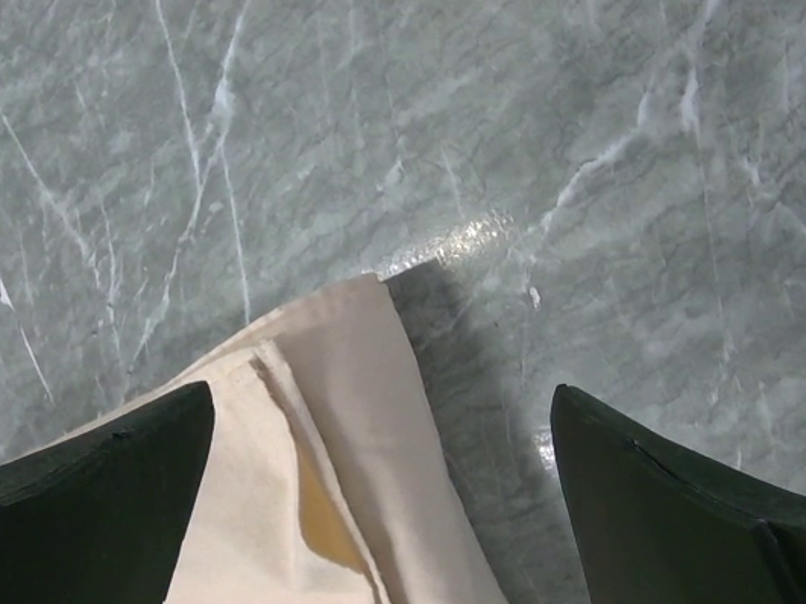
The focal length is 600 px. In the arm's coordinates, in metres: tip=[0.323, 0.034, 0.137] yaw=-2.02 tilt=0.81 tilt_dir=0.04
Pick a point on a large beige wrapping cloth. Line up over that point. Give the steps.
Large beige wrapping cloth: at (333, 572)
Going straight down, the gripper lands at: (519, 322)
Gap right in the picture ~ -0.038 m
Gap up in the picture ~ -0.078 m
Picture right, in the arm's axes = (cos(yaw), sin(yaw)) = (cos(-2.02), sin(-2.02)) = (-0.434, -0.901)
Picture up, in the arm's axes = (-sin(yaw), cos(yaw)) = (0.901, -0.434)
Move = gap right * picture right + gap up * picture up = -0.038 * (-0.434, -0.901) + (-0.078) * (0.901, -0.434) = (-0.054, 0.068) m
Target = tip + move = (0.323, 0.034) + (-0.054, 0.068) = (0.269, 0.102) m
Length of the move = sqrt((-0.054)**2 + 0.068**2) = 0.087 m
Already lined up (within 0.02 m)? 0.087 >= 0.02, so no
